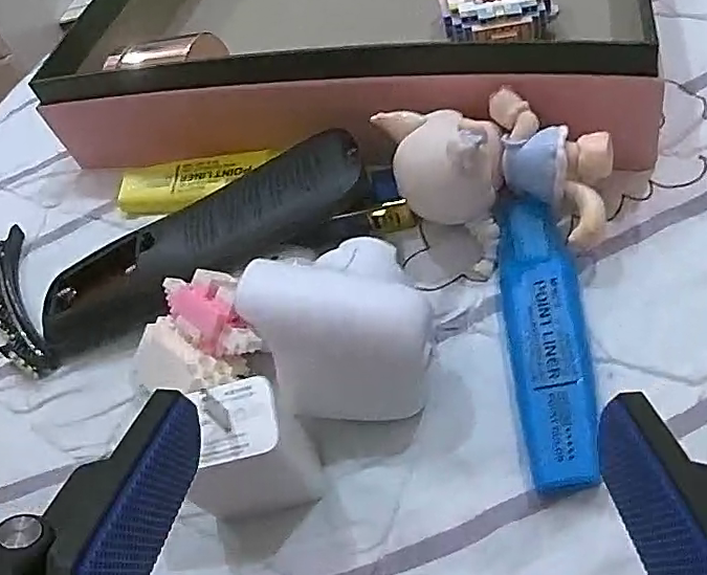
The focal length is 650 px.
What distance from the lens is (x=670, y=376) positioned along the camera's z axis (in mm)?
185

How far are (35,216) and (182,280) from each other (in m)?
0.132

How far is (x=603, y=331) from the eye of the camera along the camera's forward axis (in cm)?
20.0

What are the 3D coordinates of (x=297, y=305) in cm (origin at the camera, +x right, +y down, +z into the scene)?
(-1.6, 0.5, 18.2)

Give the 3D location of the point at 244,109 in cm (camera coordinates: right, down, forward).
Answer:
(-4.5, -7.2, 25.5)

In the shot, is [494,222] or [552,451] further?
[494,222]

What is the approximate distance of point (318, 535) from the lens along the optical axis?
0.619 ft

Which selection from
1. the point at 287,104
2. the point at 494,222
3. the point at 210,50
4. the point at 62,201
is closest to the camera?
the point at 494,222

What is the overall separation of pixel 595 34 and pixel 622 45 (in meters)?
0.099

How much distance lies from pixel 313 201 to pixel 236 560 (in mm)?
123

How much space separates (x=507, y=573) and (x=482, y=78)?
0.162 metres

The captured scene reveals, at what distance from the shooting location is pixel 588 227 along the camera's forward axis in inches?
7.87

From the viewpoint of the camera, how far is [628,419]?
0.099 metres

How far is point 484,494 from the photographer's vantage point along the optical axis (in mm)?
182

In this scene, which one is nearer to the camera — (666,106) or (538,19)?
(666,106)

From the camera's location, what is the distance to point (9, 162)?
0.342 metres

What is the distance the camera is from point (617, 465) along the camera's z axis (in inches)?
4.07

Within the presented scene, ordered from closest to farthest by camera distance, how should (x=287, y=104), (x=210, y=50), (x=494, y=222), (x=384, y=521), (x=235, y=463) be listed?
(x=235, y=463) < (x=384, y=521) < (x=494, y=222) < (x=287, y=104) < (x=210, y=50)

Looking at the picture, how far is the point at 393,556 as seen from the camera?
17.9cm

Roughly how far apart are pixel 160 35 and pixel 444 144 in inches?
9.60

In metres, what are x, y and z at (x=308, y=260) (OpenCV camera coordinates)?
(-0.016, -0.010, 0.233)

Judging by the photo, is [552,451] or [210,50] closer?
[552,451]

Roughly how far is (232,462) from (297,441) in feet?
0.080
